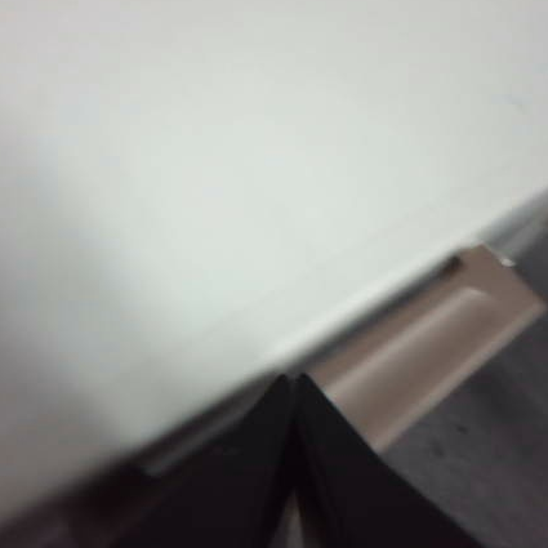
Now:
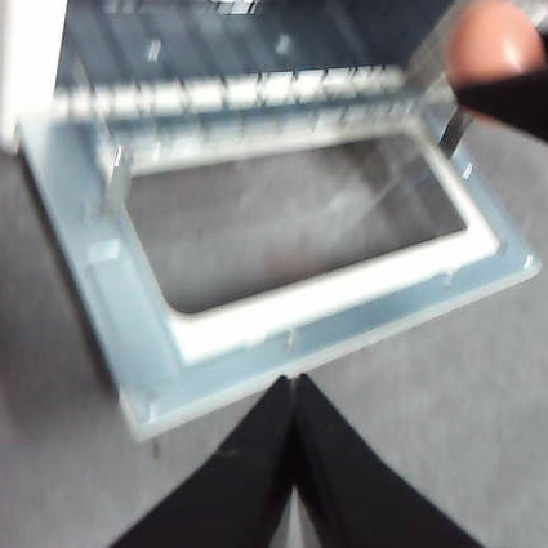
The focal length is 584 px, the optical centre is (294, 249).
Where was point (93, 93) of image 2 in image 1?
out of view
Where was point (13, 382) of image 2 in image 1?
out of view
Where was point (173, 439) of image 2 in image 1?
out of view
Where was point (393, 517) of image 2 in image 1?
on the gripper
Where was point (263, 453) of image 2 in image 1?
on the gripper
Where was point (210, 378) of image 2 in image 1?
out of view
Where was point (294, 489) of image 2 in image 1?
on the gripper
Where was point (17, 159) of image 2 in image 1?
out of view
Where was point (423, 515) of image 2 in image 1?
on the gripper
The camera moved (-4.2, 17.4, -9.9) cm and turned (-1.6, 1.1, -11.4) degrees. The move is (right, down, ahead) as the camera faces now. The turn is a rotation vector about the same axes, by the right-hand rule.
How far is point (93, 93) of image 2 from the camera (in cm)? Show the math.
Same point in image 1: out of view, so can't triangulate
Depth by eye ≈ 28.8 cm
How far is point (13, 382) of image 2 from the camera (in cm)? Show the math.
Same point in image 1: out of view, so can't triangulate
Depth by eye ≈ 26.9 cm
